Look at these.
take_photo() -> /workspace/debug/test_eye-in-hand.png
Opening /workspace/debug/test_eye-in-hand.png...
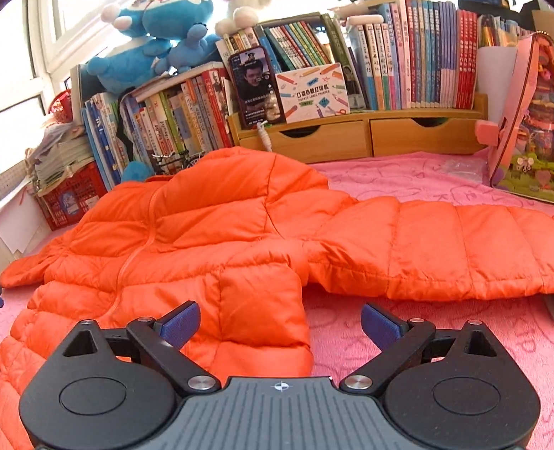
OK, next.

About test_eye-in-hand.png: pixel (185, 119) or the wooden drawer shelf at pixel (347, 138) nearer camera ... The wooden drawer shelf at pixel (347, 138)
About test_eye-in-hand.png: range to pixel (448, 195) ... 29.6 cm
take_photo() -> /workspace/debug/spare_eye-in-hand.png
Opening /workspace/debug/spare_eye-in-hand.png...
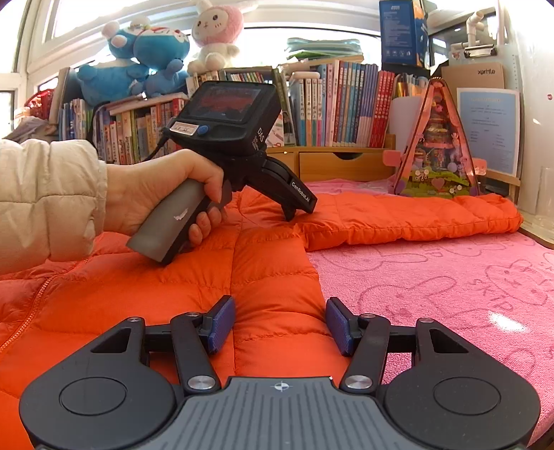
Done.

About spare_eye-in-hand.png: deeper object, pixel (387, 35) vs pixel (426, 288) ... Pixel (387, 35)
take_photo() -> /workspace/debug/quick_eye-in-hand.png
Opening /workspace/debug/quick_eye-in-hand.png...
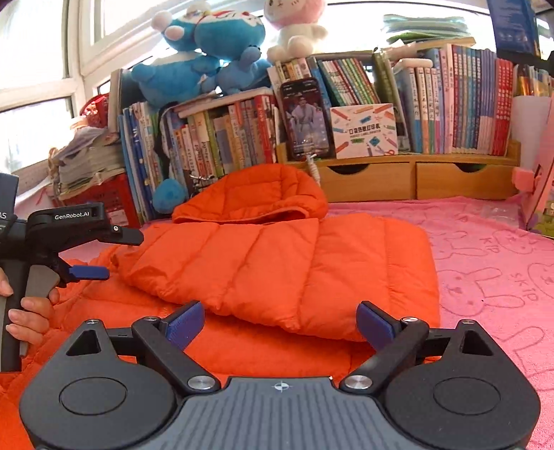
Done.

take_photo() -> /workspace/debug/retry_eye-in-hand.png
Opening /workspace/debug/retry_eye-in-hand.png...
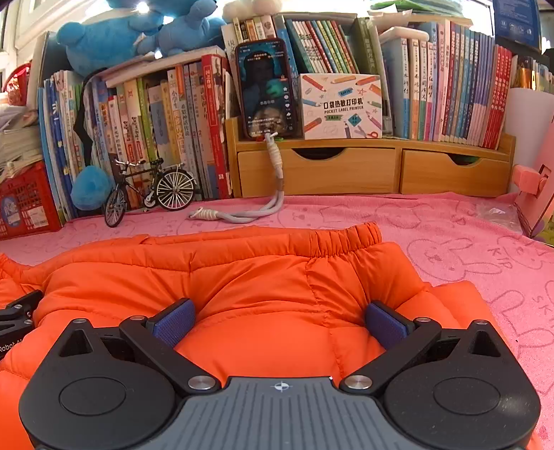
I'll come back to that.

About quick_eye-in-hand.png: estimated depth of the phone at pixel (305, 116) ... 47.4 cm
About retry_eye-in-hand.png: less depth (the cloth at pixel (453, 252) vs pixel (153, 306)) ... Pixel (153, 306)
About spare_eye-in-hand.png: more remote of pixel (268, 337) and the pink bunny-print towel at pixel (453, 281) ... The pink bunny-print towel at pixel (453, 281)
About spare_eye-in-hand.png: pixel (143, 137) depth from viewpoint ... 58.0 cm
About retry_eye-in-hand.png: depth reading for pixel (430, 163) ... 34.6 cm
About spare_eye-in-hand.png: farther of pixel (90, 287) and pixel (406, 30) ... Pixel (406, 30)
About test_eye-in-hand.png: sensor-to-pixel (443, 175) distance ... 33.8 cm
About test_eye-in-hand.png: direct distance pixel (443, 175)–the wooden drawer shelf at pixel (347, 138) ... 17.7 cm
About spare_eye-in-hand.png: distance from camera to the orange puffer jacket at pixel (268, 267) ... 18.1 cm
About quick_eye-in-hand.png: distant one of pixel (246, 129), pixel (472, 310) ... Pixel (246, 129)
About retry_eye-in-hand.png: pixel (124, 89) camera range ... 34.5 cm
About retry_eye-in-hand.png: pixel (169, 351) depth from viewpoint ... 6.6 cm
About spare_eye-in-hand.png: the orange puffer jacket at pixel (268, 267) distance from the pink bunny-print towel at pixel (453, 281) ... 15.6 cm
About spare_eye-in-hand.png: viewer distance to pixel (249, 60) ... 60.0 cm
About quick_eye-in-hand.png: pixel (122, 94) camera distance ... 48.6 cm
